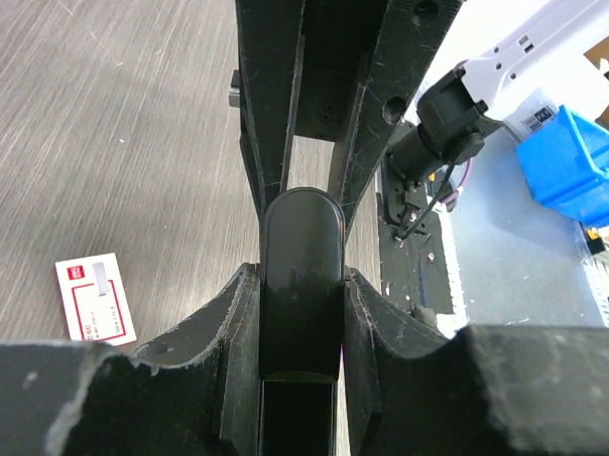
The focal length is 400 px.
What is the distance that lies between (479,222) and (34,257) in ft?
1.801

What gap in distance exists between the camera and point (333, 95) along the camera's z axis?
17.6 centimetres

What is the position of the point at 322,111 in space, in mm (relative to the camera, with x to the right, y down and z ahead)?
(8, -55, 186)

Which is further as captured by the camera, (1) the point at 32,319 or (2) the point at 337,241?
(1) the point at 32,319

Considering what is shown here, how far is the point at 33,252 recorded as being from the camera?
11.07 inches

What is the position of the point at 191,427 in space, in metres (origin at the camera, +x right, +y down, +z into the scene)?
(-0.009, 0.015, 0.030)

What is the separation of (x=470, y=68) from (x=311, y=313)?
1.290 ft

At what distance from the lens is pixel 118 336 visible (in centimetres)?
27.3

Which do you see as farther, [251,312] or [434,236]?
[434,236]

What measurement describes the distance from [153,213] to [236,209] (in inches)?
3.05

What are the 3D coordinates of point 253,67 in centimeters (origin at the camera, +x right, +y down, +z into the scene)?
(-1.7, -5.5, 13.5)

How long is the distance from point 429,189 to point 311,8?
0.446m

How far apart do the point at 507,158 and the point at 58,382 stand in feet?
2.702

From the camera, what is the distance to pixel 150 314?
11.87 inches

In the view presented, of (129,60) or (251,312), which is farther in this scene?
(129,60)

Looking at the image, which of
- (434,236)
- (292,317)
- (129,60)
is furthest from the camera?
(434,236)

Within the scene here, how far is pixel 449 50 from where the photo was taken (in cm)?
72.6

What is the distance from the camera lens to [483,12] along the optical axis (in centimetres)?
65.7

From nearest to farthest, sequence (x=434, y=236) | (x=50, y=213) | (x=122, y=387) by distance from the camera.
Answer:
(x=122, y=387), (x=50, y=213), (x=434, y=236)

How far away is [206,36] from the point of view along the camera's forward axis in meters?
0.477

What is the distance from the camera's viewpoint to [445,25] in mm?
124

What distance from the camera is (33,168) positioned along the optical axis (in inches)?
12.10

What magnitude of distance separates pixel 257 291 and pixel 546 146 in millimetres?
757
